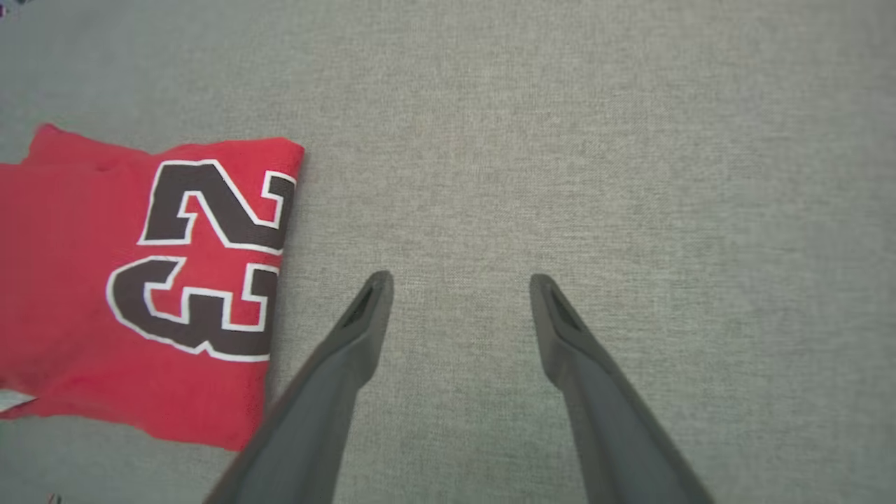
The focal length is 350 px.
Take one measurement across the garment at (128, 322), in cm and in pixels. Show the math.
True size ≈ 13.4 cm
Edge pixels: (114, 421), (152, 155)
Apparent size = √((152 − 114)² + (421 − 155)²) = 269 px
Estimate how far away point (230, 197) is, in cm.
16.1
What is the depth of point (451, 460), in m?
0.142
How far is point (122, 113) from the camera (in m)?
0.230
